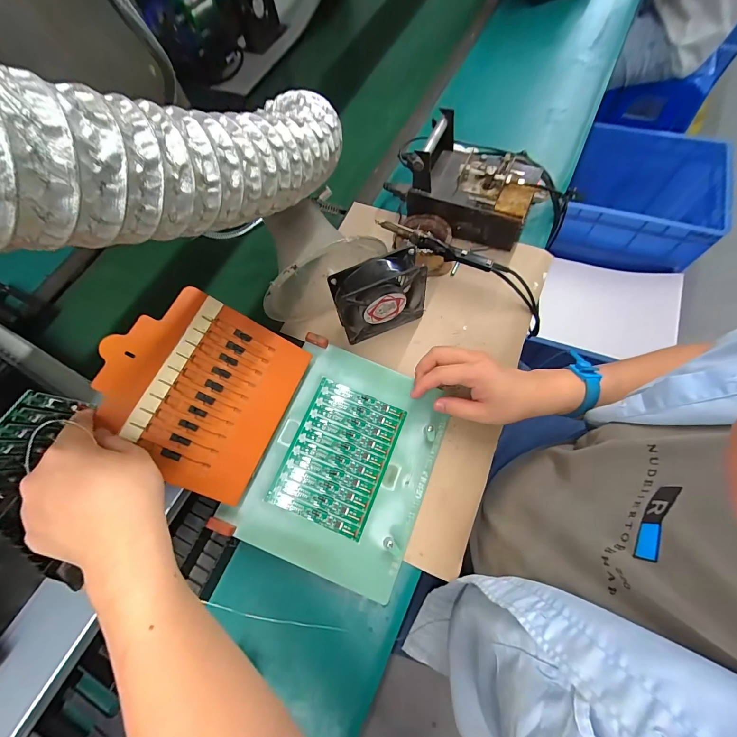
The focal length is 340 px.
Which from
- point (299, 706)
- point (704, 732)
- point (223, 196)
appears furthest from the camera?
point (299, 706)

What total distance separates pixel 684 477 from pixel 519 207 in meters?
0.41

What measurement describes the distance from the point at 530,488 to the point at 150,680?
0.36 metres

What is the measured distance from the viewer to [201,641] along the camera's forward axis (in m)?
0.24

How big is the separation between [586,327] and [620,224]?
32.1cm

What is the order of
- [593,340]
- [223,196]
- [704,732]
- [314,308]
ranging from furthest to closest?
[593,340] → [314,308] → [223,196] → [704,732]

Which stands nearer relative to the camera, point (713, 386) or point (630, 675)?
point (630, 675)

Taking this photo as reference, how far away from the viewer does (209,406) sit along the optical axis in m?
0.38

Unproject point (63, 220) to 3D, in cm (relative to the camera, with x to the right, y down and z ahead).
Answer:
(-14.7, -7.1, 16.5)

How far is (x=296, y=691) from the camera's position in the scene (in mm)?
359

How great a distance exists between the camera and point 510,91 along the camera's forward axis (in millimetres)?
861

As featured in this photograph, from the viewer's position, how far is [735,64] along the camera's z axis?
4.160ft

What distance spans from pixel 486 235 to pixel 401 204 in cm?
15.3

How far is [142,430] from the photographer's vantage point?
0.35 metres

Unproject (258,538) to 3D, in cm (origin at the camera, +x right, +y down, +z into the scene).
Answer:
(-12.5, 19.3, 38.7)

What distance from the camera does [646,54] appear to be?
38.50 inches

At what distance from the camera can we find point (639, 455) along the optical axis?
0.887 ft

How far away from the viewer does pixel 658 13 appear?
0.98m

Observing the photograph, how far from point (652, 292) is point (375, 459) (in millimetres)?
1144

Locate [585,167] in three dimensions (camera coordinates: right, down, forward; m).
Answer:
(0.708, -0.656, 1.115)

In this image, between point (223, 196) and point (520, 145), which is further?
point (520, 145)

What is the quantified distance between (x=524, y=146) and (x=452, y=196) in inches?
27.97

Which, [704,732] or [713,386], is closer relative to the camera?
[704,732]
